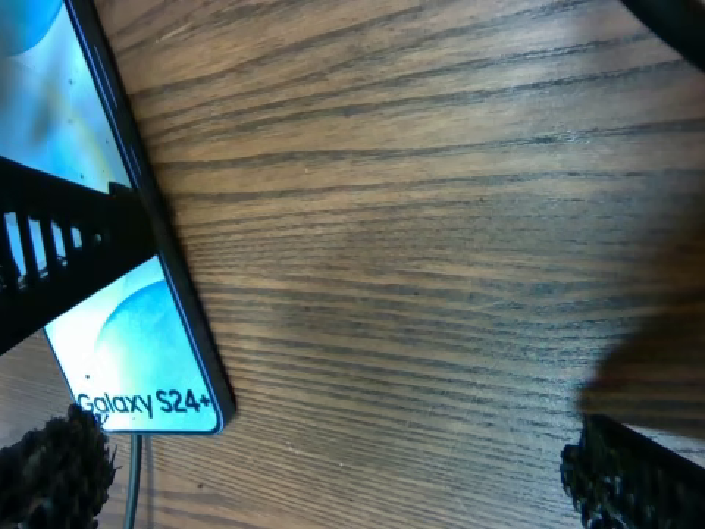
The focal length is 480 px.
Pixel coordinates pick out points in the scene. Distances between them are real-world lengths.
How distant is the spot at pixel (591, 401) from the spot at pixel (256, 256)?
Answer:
~3.7 inches
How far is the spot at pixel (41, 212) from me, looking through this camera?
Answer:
~4.7 inches
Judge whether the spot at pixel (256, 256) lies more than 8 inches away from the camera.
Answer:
nope
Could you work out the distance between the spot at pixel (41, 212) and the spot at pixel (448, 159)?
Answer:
~4.0 inches
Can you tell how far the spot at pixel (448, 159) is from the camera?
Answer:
~4.0 inches
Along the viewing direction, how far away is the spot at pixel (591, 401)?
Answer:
~4.1 inches
